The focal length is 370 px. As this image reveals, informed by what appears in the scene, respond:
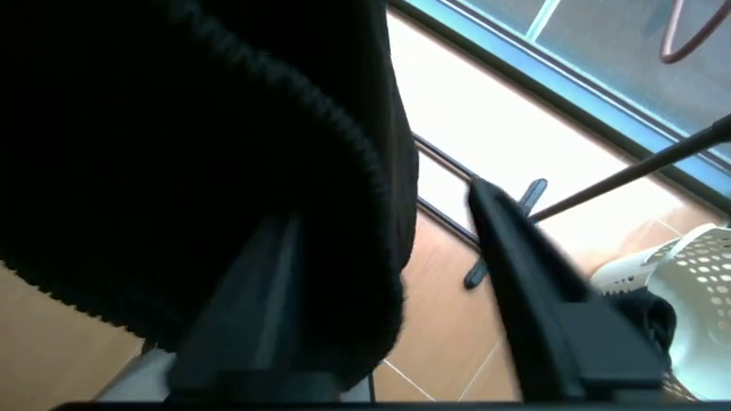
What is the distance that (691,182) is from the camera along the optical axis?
3.547 feet

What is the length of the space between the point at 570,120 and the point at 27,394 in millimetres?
1883

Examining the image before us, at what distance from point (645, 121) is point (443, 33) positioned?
2.224 feet

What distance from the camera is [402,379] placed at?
1055 mm

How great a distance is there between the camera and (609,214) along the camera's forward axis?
1108mm

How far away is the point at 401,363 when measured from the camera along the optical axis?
1.061 meters

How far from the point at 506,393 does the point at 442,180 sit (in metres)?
0.633

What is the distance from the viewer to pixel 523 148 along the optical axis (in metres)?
1.154

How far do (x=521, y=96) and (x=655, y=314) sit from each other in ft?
2.379

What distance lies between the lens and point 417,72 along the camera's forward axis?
123.6 centimetres

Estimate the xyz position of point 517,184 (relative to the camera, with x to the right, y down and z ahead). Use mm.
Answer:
(475, -68, 1134)

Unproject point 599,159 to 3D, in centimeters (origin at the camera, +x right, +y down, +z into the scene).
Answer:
(72.5, -14.5, 113.0)

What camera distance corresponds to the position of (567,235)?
110.4 centimetres

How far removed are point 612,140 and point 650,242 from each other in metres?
0.324

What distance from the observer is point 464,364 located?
3.420ft

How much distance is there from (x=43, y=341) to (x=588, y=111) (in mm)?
1827

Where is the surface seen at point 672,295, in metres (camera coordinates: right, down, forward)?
(0.882, 0.253, 1.046)

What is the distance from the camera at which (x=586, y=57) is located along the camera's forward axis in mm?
1082
